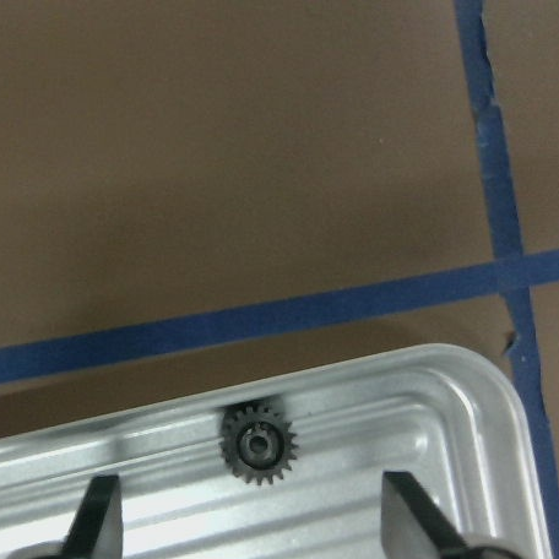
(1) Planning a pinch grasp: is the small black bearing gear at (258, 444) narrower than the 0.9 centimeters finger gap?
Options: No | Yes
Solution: No
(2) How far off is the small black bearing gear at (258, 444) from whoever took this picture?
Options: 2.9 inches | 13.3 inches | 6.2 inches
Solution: 6.2 inches
